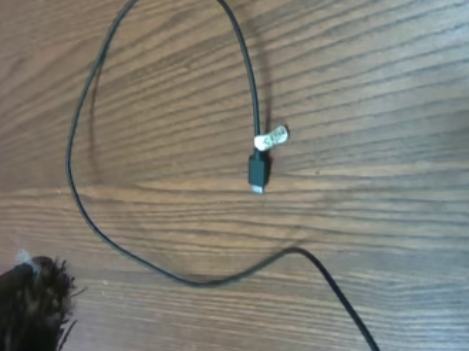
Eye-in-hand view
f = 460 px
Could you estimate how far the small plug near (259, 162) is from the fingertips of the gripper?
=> Around 0.210m to the small plug near (259, 162).
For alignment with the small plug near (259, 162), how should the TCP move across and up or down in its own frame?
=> The gripper should go 0.029m to the left and 0.083m down.
